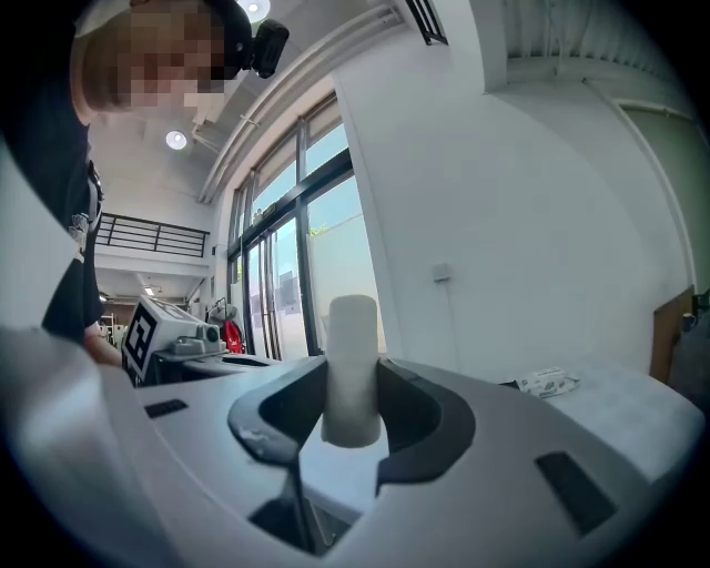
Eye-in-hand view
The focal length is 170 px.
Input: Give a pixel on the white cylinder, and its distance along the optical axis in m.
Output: [354, 367], 0.09 m
